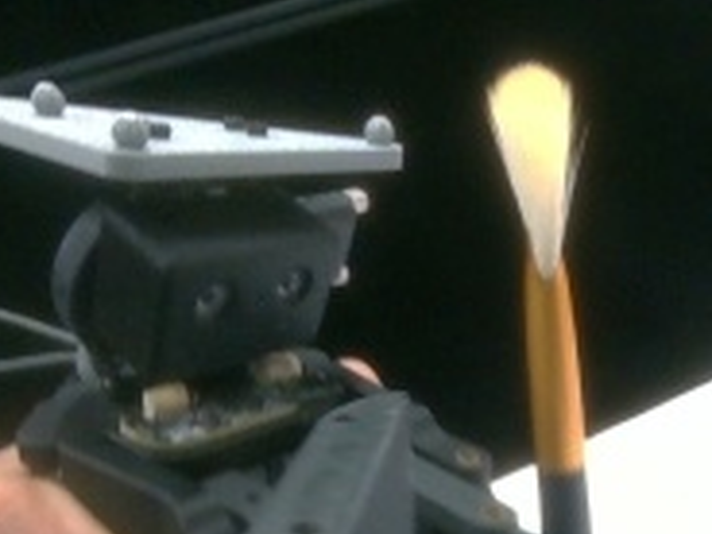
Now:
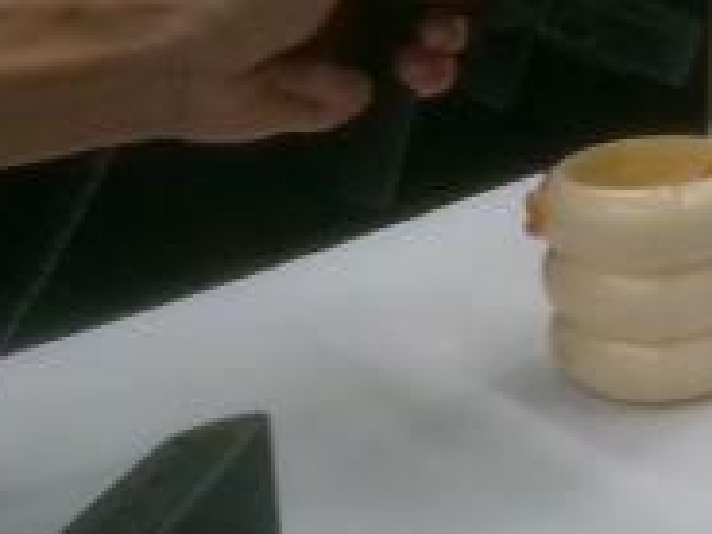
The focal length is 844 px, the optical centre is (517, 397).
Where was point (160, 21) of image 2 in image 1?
moved
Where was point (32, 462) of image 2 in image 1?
out of view
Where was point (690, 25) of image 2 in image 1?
moved
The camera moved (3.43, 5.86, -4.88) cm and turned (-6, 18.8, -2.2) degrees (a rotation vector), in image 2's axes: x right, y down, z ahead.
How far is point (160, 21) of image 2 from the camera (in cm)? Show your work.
Match in image 1: it moved, so can't triangulate
Depth ≈ 28.5 cm
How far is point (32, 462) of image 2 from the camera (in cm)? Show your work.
Match in image 1: out of view, so can't triangulate
Depth ≈ 39.9 cm
